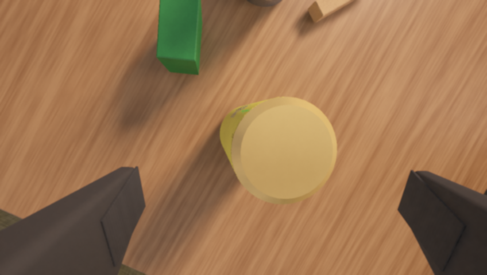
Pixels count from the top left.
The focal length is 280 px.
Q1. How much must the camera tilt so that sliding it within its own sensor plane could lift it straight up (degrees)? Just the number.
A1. 81

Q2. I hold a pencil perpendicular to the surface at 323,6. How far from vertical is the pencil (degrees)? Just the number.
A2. 0

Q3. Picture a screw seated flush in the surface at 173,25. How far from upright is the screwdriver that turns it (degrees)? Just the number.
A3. 0

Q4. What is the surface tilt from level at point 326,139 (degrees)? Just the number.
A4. 0

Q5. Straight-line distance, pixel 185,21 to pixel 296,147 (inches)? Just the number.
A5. 4.5

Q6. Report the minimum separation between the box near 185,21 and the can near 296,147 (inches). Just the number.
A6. 1.7

